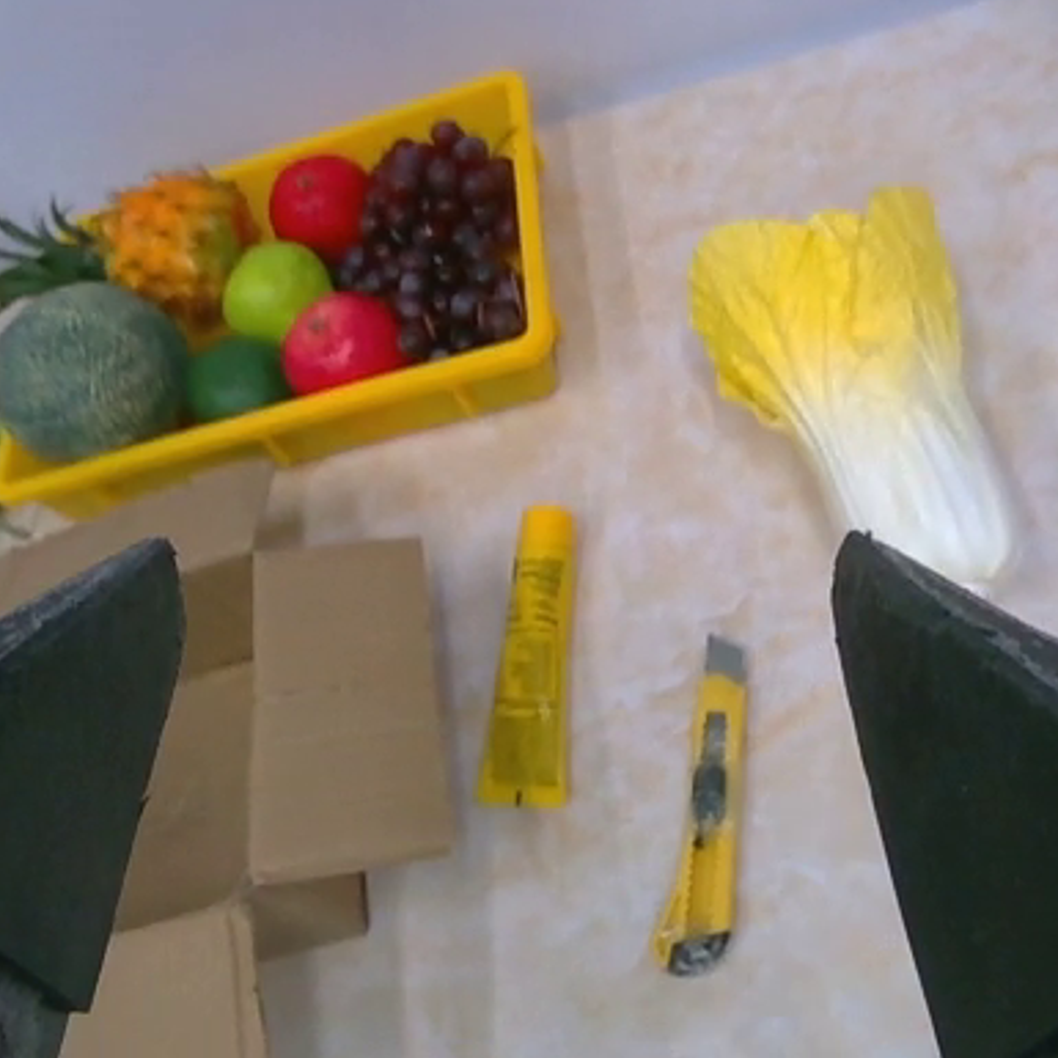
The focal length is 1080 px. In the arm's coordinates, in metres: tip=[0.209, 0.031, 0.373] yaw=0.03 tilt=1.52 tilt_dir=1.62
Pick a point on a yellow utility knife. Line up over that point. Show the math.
Yellow utility knife: pixel (693, 930)
Where the gripper would land: (826, 978)
Offset right in the picture ≈ -0.050 m
Offset up in the picture ≈ 0.020 m
Picture right, in the arm's axes = (cos(yaw), sin(yaw)) = (cos(0.03), sin(0.03)) = (1.000, 0.030)
Picture up, in the arm's axes = (-sin(yaw), cos(yaw)) = (-0.030, 1.000)
Move = offset right × picture right + offset up × picture up = -0.050 × (1.000, 0.030) + 0.020 × (-0.030, 1.000) = (-0.051, 0.018) m
Target = tip + move = (0.209, 0.031) + (-0.051, 0.018) = (0.158, 0.049) m
Length of the move = √((-0.051)² + 0.018²) = 0.054 m
Lined up to begin with (within 0.02 m)? 0.054 ≥ 0.02, so no
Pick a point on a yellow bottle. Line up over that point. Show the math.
Yellow bottle: pixel (523, 770)
Where the gripper would land: (826, 978)
Offset right in the picture ≈ -0.122 m
Offset up in the picture ≈ 0.092 m
Picture right, in the arm's axes = (cos(yaw), sin(yaw)) = (cos(0.03), sin(0.03)) = (1.000, 0.030)
Picture up, in the arm's axes = (-sin(yaw), cos(yaw)) = (-0.030, 1.000)
Move = offset right × picture right + offset up × picture up = -0.122 × (1.000, 0.030) + 0.092 × (-0.030, 1.000) = (-0.125, 0.088) m
Target = tip + move = (0.209, 0.031) + (-0.125, 0.088) = (0.084, 0.119) m
Length of the move = √((-0.125)² + 0.088²) = 0.153 m
Lined up to begin with (within 0.02 m)? 0.153 ≥ 0.02, so no
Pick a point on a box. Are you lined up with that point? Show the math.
Box: pixel (298, 779)
Where the gripper would land: (826, 978)
Offset right in the picture ≈ -0.193 m
Offset up in the picture ≈ 0.071 m
Picture right, in the arm's axes = (cos(yaw), sin(yaw)) = (cos(0.03), sin(0.03)) = (1.000, 0.030)
Picture up, in the arm's axes = (-sin(yaw), cos(yaw)) = (-0.030, 1.000)
Move = offset right × picture right + offset up × picture up = -0.193 × (1.000, 0.030) + 0.071 × (-0.030, 1.000) = (-0.195, 0.065) m
Target = tip + move = (0.209, 0.031) + (-0.195, 0.065) = (0.014, 0.096) m
Length of the move = √((-0.195)² + 0.065²) = 0.206 m
Lined up (within 0.02 m)? 0.206 ≥ 0.02, so no
